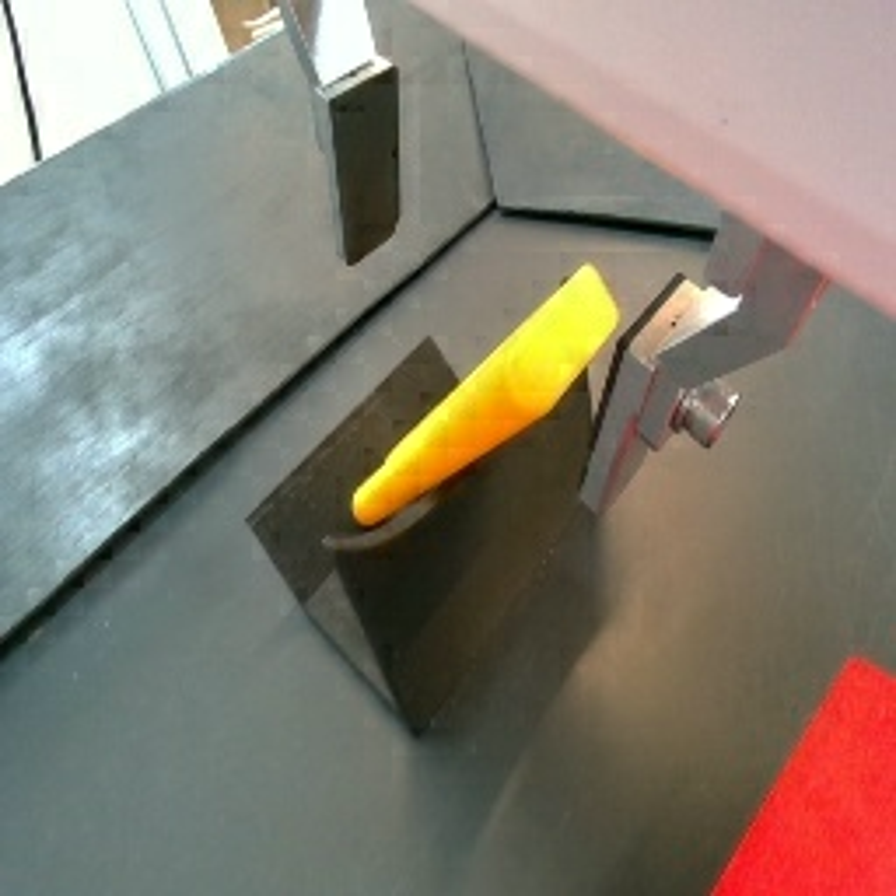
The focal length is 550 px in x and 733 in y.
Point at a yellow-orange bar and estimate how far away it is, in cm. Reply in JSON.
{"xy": [530, 372], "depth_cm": 13.1}
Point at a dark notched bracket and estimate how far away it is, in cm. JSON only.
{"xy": [411, 603], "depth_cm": 18.0}
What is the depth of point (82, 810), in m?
0.224
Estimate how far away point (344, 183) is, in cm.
15.7
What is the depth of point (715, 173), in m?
0.065
